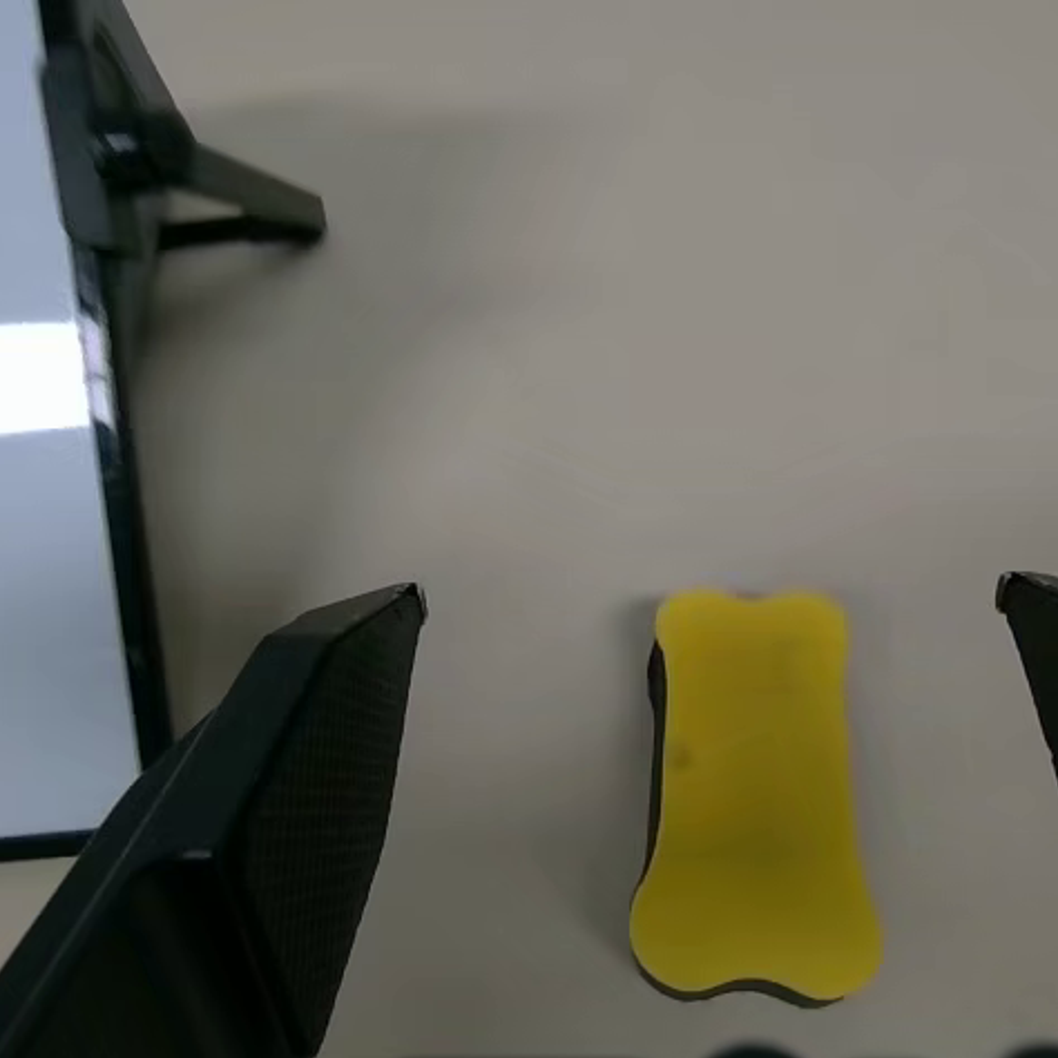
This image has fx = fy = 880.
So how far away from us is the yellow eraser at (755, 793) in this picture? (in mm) Maybe 154 millimetres.
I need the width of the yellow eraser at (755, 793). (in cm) I'd put it at 3.5 centimetres.
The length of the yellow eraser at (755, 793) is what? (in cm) Roughly 6.9 centimetres at its longest.
